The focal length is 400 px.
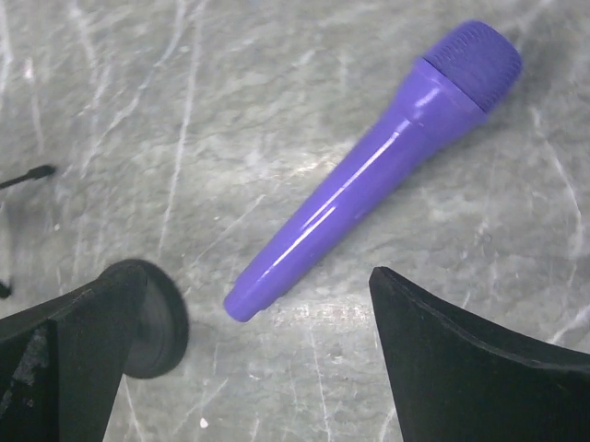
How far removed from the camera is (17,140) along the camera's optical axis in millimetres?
411

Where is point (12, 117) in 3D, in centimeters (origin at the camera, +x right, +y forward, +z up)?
(-30.5, 41.0, 11.2)

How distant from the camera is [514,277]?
0.774 ft

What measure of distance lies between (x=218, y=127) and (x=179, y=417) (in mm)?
260

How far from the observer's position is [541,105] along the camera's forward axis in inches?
8.73

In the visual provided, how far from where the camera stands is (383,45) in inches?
9.86

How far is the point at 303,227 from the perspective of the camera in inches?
9.92

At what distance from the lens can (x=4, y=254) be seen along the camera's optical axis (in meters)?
0.443

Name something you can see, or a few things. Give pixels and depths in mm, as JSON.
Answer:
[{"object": "table", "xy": [315, 147], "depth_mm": 276}]

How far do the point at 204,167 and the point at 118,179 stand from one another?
0.097 metres

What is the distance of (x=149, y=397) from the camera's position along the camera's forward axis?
0.368 m

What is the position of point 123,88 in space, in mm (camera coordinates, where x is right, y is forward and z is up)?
(-150, 340, 116)

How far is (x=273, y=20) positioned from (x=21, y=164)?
321 mm

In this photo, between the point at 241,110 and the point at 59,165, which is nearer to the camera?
the point at 241,110

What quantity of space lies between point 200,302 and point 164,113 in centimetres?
16.0

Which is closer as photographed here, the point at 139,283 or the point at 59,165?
the point at 139,283

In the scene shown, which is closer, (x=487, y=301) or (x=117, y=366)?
(x=117, y=366)

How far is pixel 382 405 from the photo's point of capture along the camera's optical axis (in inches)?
10.89
